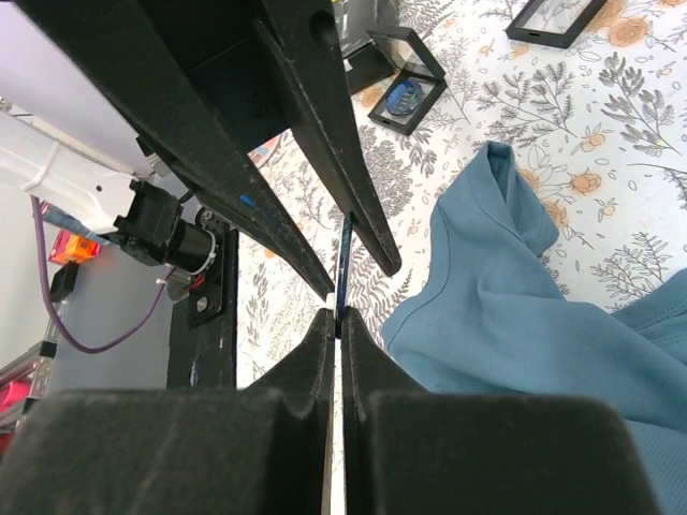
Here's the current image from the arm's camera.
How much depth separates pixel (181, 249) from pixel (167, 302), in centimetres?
About 8.3 cm
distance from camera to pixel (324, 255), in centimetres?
About 45.7 cm
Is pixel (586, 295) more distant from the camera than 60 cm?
Nope
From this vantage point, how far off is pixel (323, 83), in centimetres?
About 12.3 cm
